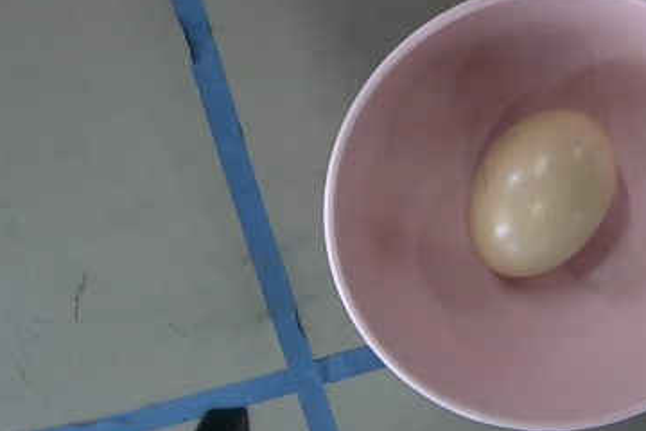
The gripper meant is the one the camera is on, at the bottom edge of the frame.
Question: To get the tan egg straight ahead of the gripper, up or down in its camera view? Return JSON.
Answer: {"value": "up"}

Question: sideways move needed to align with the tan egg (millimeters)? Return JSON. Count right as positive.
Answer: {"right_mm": 23}

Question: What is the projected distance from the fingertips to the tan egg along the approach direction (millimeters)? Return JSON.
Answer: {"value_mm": 107}

